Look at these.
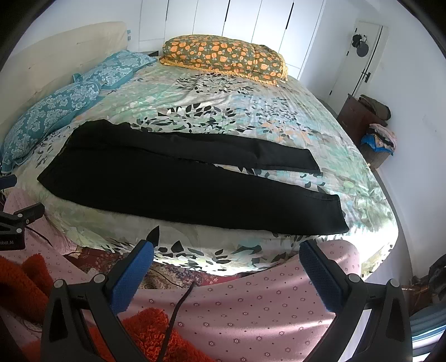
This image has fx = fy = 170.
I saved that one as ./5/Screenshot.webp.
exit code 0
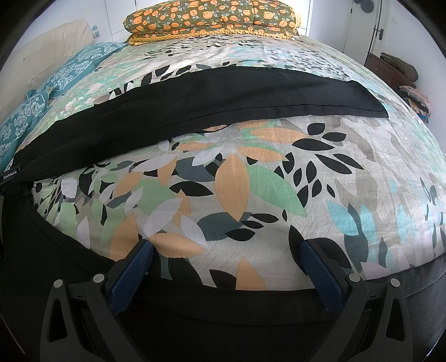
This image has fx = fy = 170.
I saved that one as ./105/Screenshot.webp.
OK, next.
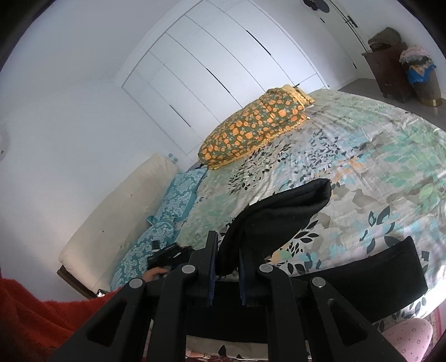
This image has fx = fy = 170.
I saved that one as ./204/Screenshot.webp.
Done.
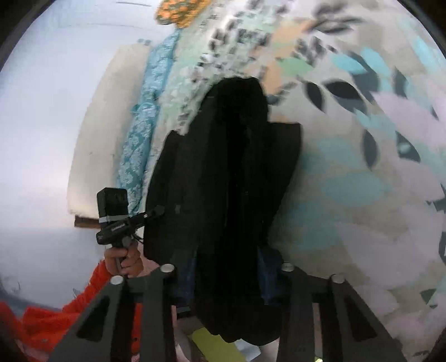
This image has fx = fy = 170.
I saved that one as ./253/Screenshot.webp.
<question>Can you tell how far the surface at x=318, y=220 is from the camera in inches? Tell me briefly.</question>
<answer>Looks like 4.3 in.</answer>
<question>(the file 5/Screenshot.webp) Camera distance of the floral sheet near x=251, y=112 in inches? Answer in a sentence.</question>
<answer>The depth is 27.5 in.</answer>
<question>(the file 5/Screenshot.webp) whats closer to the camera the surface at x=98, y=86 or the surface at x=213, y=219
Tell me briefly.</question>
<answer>Closer: the surface at x=213, y=219</answer>
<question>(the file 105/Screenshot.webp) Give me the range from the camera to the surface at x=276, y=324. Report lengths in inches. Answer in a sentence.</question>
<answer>The camera is 2.8 in from the surface at x=276, y=324.</answer>
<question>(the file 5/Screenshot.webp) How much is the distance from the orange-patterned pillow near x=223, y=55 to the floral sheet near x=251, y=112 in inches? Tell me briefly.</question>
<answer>Looks like 24.8 in.</answer>
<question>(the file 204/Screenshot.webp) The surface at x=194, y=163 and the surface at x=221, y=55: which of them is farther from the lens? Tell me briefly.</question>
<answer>Looks like the surface at x=194, y=163.</answer>
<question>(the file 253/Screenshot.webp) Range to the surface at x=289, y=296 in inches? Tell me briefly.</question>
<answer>Roughly 2.4 in from the viewpoint.</answer>
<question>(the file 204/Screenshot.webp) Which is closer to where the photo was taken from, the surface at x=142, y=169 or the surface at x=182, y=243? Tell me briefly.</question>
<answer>the surface at x=182, y=243</answer>
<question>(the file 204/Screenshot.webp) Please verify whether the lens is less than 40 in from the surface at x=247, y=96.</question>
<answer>nope</answer>
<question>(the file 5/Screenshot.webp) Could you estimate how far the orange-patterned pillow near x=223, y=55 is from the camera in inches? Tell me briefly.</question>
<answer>Depth: 35.9 in.</answer>
